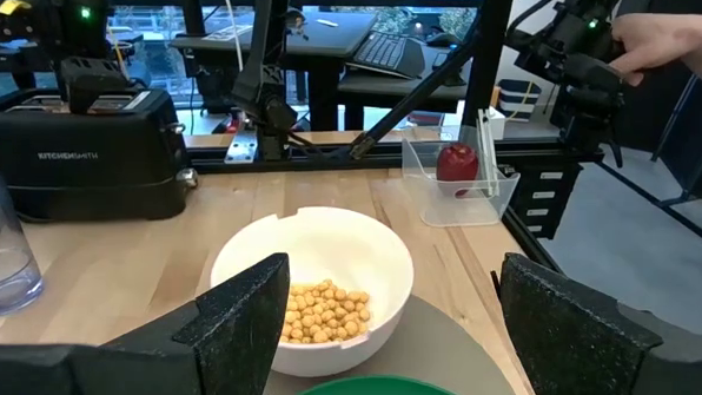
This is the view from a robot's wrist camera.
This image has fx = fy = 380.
i need the depth for the spot at (44, 68)
Report lengths in m. Just the number. Answer: 1.645
Find the depth of the spot at (541, 130). Report lengths in m. Just the number. Answer: 3.197
distance camera the spot at (287, 284)
Report lengths in m. Just the number. Answer: 0.106
